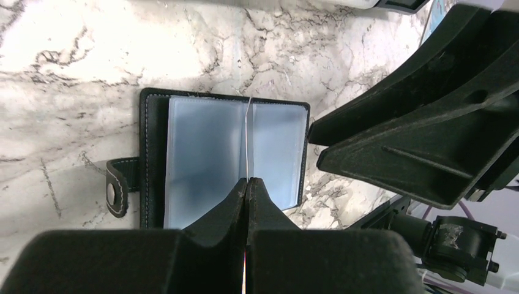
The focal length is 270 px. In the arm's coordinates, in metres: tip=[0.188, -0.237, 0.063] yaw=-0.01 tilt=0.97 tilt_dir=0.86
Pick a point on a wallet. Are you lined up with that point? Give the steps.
Wallet: pixel (218, 139)
Spot straight below the gripper: (208, 169)
Offset right in the image ≈ 0.010 m
Offset up in the image ≈ 0.019 m
Image right, in the arm's axes = (cos(yaw), sin(yaw)) = (cos(-0.01), sin(-0.01)) = (1.000, -0.010)
Image up, in the arm's axes = (-sin(yaw), cos(yaw)) = (0.010, 1.000)
Move = offset right * image right + offset up * image up = 0.010 * (1.000, -0.010) + 0.019 * (0.010, 1.000) = (0.010, 0.019) m
Goal = tip + move = (0.188, -0.237) + (0.010, 0.019) = (0.198, -0.218) m
Length of the move = sqrt(0.010^2 + 0.019^2) = 0.021 m
Lined up (within 0.02 m)? 0.021 >= 0.02, so no
